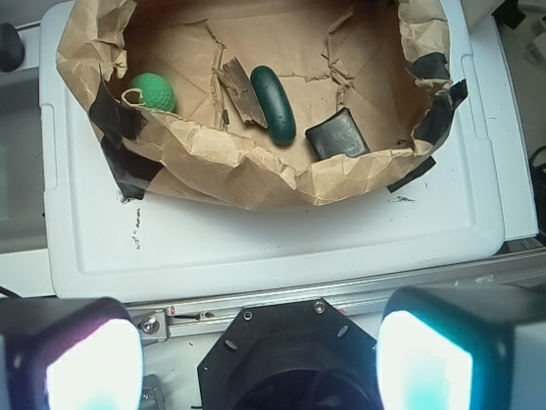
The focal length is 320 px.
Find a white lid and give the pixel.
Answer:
(274, 242)

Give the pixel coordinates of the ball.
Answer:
[152,91]

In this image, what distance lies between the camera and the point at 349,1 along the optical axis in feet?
0.966

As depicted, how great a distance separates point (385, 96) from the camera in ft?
0.961

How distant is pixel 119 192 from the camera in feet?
0.929

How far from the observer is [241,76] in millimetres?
283

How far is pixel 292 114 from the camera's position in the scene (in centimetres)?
28.1

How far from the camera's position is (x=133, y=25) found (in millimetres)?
279

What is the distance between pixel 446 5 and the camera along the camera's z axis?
311 mm

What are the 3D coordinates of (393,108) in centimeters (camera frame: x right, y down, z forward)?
(10.7, -8.6, 29.1)

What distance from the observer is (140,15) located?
0.278 meters
